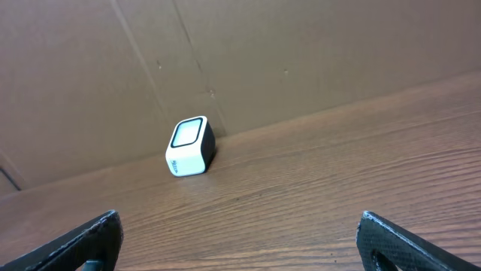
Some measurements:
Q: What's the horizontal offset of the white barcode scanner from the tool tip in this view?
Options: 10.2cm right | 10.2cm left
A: 10.2cm left
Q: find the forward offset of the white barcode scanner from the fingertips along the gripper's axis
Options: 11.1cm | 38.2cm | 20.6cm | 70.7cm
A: 38.2cm
